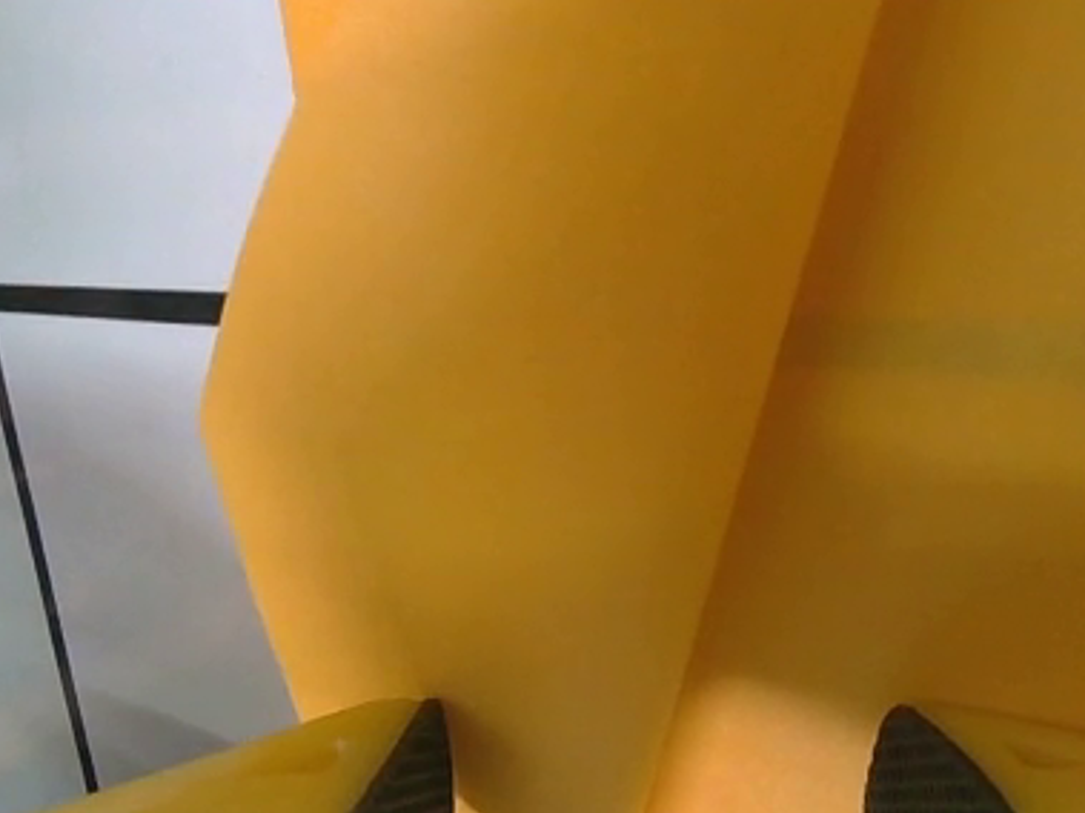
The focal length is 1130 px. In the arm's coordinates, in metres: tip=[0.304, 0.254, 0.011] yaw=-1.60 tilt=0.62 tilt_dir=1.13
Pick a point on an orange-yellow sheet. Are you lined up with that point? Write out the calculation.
Orange-yellow sheet: at (1006, 67)
Where the gripper would land if lowered vertically: (696, 740)
Error right in the picture ~ 0.022 m
Error up in the picture ~ 0.055 m
Picture right, in the arm's axes = (cos(yaw), sin(yaw)) = (cos(-1.60), sin(-1.60)) = (-0.029, -1.000)
Picture up, in the arm's axes = (-sin(yaw), cos(yaw)) = (1.000, -0.029)
Move = error right * picture right + error up * picture up = 0.022 * (-0.029, -1.000) + 0.055 * (1.000, -0.029) = (0.054, -0.024) m
Target = tip + move = (0.304, 0.254) + (0.054, -0.024) = (0.358, 0.230) m
Length of the move = sqrt(0.054**2 + (-0.024)**2) = 0.059 m
Lined up (within 0.02 m)? 0.059 >= 0.02, so no
